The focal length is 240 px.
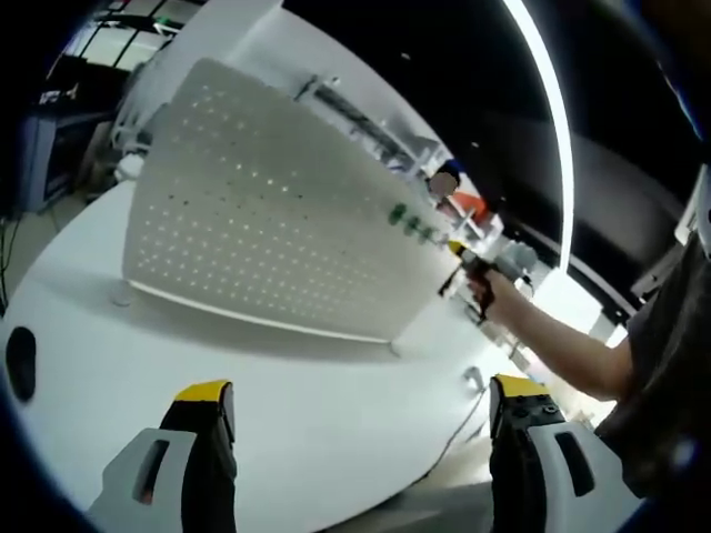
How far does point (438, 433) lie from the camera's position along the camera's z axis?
426 mm

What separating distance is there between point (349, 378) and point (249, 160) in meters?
0.44

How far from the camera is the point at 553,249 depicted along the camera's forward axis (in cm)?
380.3

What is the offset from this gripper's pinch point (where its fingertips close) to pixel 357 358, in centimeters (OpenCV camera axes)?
(-0.2, 15.4, 41.1)

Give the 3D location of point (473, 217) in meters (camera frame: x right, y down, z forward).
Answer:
(2.301, -1.101, 4.260)

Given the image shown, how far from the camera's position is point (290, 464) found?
0.22 meters

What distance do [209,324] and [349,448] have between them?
310 mm

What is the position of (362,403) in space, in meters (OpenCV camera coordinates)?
(0.007, 0.255, 0.407)

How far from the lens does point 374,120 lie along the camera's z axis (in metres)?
2.13

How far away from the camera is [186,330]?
29.6 cm

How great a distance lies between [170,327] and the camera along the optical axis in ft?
0.91

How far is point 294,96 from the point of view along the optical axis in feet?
6.66

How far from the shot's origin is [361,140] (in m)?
2.66

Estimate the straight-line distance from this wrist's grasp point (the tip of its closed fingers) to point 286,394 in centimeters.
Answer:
27.6

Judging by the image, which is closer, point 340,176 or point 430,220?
point 340,176

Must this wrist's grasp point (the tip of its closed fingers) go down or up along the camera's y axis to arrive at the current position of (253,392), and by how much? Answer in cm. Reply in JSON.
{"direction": "down", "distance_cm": 13.0}

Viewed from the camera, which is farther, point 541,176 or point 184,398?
point 541,176

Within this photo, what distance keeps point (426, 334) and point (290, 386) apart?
2.385ft

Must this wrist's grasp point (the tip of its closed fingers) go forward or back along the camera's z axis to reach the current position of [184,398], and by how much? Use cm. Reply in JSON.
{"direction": "back", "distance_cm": 5.8}

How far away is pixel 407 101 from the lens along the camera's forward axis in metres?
2.58

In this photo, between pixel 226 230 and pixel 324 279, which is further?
pixel 324 279

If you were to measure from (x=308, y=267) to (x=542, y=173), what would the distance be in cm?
345.4

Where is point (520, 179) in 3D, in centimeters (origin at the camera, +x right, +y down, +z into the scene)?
(244.5, -140.4, 276.5)

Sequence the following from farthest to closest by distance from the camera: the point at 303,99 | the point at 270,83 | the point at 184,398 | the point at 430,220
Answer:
the point at 270,83 > the point at 303,99 > the point at 430,220 > the point at 184,398

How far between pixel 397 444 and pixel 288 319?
0.33m

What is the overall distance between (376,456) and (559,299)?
5467 mm

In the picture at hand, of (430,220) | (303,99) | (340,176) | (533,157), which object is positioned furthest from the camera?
(533,157)
